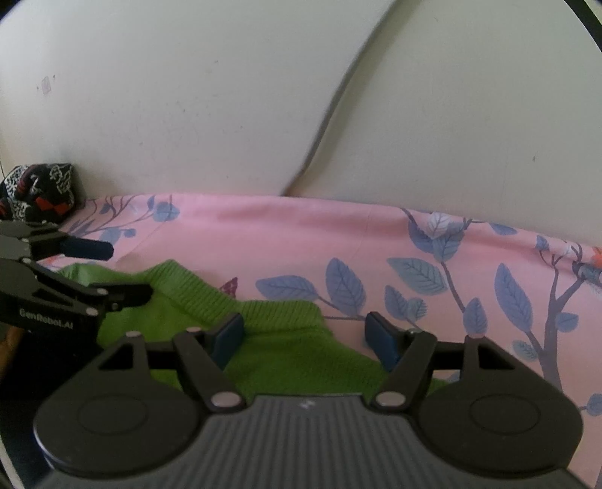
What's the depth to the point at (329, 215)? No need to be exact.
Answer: 0.21 meters
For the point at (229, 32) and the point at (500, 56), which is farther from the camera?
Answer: the point at (229, 32)
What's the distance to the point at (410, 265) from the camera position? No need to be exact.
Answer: 0.19 meters
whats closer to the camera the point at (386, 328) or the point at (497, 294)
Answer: the point at (386, 328)
